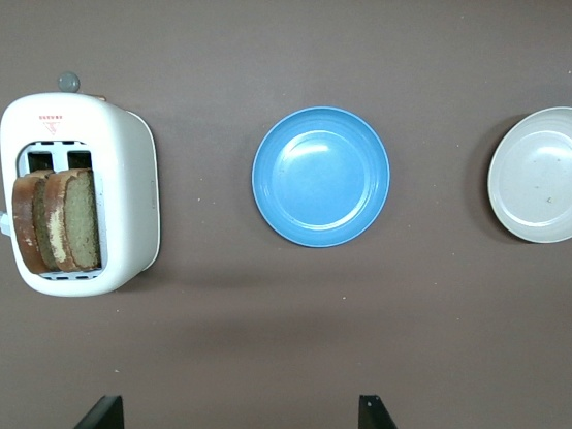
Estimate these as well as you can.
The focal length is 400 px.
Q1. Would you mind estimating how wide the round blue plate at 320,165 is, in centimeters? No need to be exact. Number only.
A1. 20

